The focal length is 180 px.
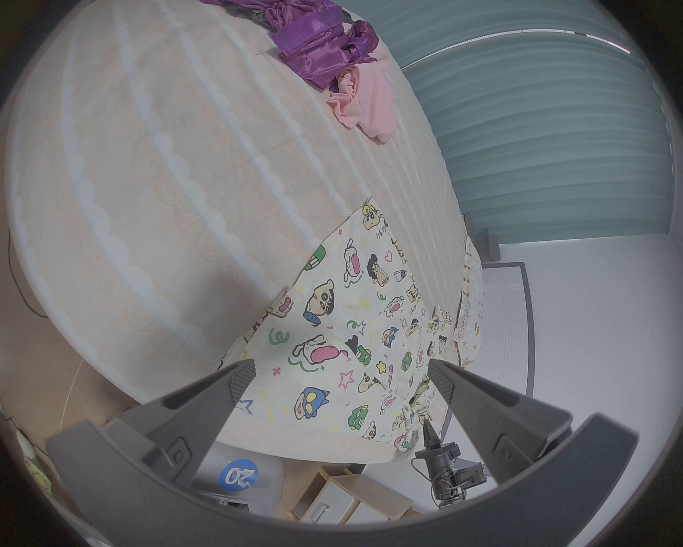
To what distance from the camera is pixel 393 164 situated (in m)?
0.39

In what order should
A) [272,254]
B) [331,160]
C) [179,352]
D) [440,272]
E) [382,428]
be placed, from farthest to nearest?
[440,272] → [382,428] → [331,160] → [272,254] → [179,352]

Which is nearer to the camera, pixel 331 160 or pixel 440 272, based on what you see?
pixel 331 160

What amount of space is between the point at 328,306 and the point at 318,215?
112mm

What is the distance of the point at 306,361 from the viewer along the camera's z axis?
172mm

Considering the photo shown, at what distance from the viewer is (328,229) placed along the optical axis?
231 millimetres

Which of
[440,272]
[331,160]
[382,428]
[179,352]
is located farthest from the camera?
[440,272]

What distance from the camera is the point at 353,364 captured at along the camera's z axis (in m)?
0.20

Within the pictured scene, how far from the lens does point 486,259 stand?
4.372ft

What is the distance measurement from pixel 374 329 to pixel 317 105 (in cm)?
36.9

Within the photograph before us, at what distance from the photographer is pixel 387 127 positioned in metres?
0.30

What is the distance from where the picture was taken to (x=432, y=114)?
955 mm

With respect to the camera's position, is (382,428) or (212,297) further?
(382,428)

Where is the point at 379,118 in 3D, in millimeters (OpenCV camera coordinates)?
(74, -291, 280)

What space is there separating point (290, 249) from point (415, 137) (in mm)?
688

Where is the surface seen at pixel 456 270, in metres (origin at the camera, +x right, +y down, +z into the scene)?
(0.573, -0.014, 0.816)

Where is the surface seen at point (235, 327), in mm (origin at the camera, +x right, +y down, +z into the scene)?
(-91, 47, 144)

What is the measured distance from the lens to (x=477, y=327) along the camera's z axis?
30.17 inches

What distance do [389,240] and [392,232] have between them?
0.112 feet

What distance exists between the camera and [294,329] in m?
0.17

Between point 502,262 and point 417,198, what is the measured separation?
1403mm

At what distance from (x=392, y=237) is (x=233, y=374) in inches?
12.61
